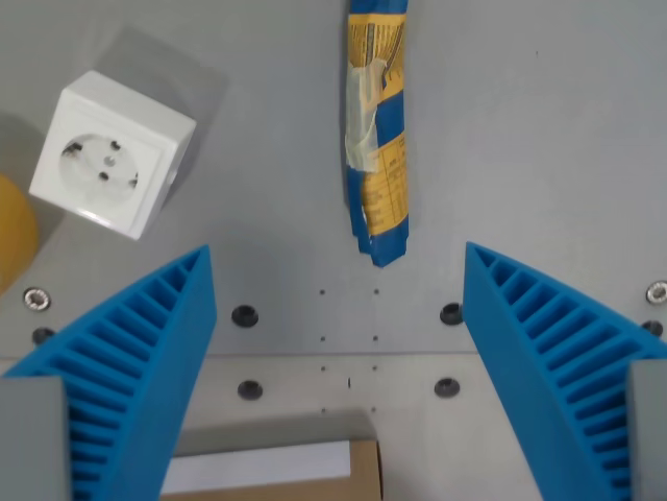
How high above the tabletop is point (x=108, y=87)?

1.6 cm.

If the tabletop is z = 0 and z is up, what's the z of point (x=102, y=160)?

3.3 cm.

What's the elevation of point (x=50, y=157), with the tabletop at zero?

4.6 cm.

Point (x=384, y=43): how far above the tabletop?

3.5 cm.

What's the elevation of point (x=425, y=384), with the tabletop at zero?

0.0 cm.

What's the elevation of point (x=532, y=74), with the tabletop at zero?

0.0 cm.

